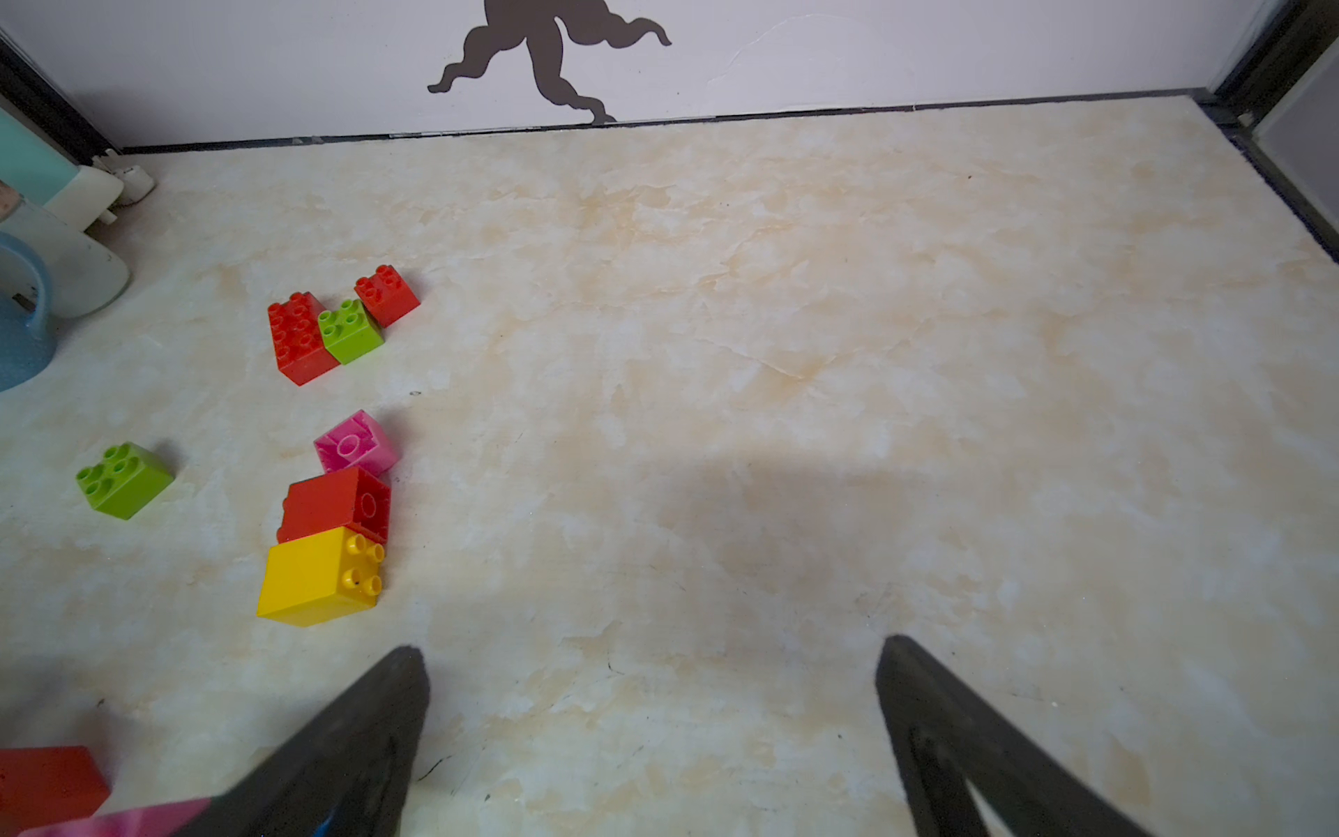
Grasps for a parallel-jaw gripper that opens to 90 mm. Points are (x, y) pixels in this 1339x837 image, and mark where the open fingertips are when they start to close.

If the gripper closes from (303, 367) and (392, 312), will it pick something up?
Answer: No

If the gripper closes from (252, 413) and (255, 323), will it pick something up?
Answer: No

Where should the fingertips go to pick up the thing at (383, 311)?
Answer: [[331, 294], [354, 361]]

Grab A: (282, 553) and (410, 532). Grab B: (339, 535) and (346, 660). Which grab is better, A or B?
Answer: A

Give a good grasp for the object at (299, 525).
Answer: [[282, 639], [398, 550]]

